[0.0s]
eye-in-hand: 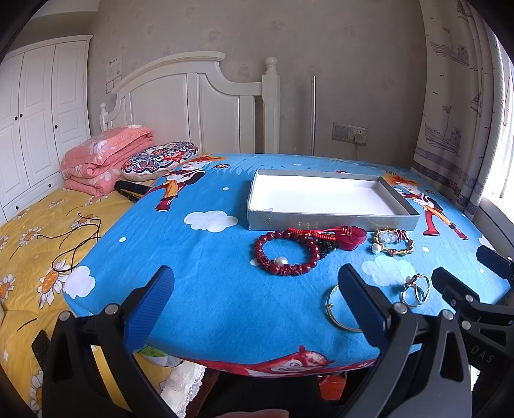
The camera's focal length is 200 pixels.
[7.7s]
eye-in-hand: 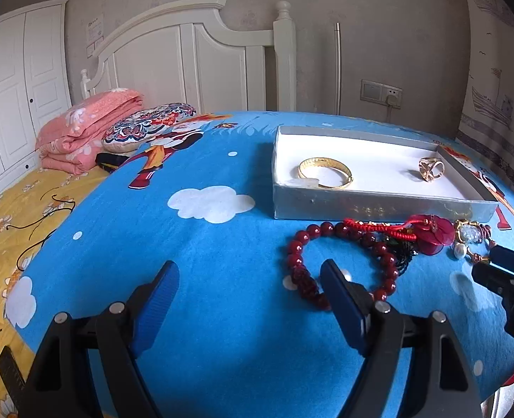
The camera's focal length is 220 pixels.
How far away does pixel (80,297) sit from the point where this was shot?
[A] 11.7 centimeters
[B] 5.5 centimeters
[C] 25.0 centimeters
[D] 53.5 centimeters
A
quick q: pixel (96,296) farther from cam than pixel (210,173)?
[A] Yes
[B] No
B
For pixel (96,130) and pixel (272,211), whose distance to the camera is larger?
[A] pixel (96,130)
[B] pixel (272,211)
A
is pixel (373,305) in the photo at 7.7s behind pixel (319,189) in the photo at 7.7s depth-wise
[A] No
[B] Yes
A
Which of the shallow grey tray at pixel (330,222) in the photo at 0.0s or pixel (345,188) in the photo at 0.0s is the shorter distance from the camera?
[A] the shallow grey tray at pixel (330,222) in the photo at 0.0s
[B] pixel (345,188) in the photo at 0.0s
A
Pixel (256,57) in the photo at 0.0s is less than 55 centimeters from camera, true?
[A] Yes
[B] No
B
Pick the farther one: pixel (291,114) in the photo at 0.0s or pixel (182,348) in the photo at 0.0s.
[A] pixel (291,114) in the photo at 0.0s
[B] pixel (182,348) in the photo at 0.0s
A
